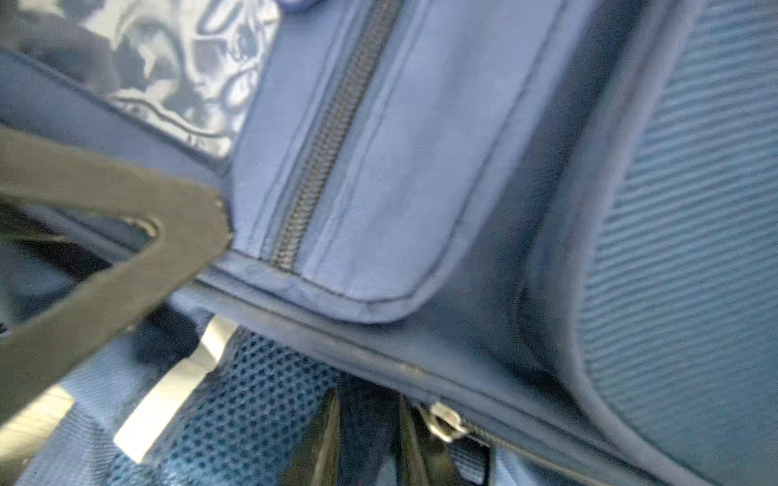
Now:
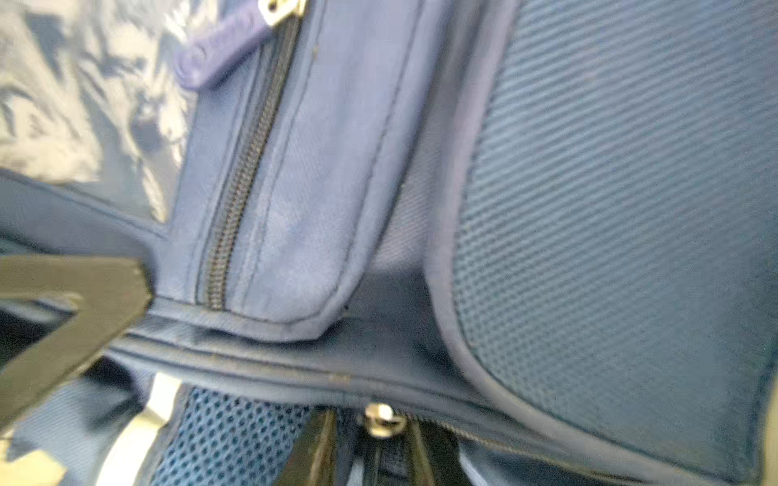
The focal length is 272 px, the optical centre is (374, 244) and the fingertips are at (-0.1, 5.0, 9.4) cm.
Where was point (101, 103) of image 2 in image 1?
[164, 6]
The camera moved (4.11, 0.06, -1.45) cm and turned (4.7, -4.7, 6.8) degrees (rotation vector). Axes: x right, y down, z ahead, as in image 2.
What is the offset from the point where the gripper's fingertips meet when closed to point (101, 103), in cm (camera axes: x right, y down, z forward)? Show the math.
Same point in image 1: (164, 6)
Lens distortion: small
With the camera's turn undone = (164, 6) rotated by (-4.7, 4.7, -6.8) degrees = (186, 76)
Shift in x = 186 - 101 = 85 px
Pixels from centre = 186 - 374 = -188 px
Depth = (focal length * move right - pixels from centre * move ahead) / shift = (272 * 4.11 - (-188) * (-1.45)) / 85 = (1117.92 - 272.6) / 85 = 845.32 / 85 = 9.9 cm
Right of the camera: about -9.9 cm
Down from the camera: about -4.9 cm
Offset = (right, down, depth) - fingertips = (-9.9, -4.9, 9.9) - (-0.1, 5.0, 9.4) = (-9.8, -9.9, 0.5) cm
Between the fingers? no
